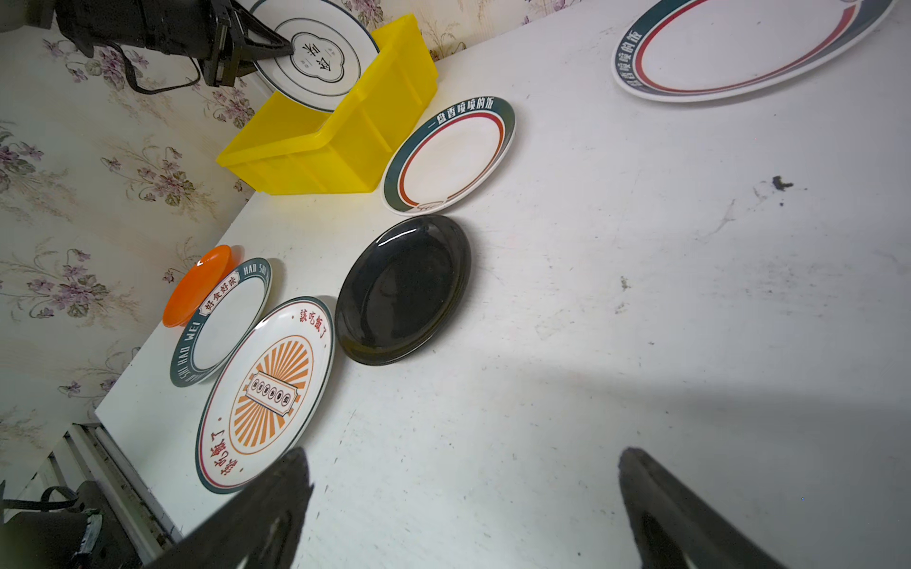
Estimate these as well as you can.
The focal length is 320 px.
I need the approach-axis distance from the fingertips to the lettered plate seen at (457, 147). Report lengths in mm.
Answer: The lettered plate seen at (457, 147): 355 millimeters.
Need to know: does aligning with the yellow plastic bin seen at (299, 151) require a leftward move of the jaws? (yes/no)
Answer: yes
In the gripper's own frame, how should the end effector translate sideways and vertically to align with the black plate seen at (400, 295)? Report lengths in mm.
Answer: Go 56 millimeters left and 62 millimeters down.
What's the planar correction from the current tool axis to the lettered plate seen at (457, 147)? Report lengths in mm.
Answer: Translate 0 millimeters left and 50 millimeters up.
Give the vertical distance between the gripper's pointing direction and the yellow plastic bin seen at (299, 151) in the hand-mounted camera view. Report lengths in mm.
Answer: Should be 45 millimeters up.
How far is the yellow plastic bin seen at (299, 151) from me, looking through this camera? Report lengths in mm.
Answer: Close to 405 millimeters.
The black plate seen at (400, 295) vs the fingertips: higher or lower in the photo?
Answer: In the photo, the black plate seen at (400, 295) appears higher than the fingertips.
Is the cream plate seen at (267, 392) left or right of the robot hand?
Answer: For the cream plate seen at (267, 392), it's left.
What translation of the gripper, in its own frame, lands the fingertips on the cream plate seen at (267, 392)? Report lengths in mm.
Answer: The gripper should go 199 millimeters left, 157 millimeters down and 187 millimeters forward.
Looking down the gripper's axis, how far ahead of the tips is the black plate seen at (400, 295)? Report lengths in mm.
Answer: 209 millimeters more.
